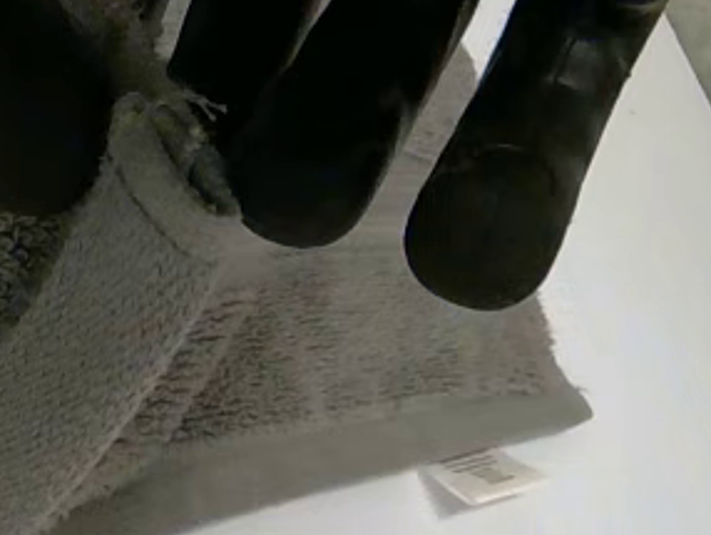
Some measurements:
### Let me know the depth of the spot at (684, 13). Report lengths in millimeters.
666 mm.

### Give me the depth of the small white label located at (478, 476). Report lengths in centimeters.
32.2 cm.

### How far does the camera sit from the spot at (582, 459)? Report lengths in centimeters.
37.5 cm.

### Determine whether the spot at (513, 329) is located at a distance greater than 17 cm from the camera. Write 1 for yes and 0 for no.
1

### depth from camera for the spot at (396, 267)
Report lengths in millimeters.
314 mm.

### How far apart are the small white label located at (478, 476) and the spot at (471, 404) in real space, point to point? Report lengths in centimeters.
2.3 cm.

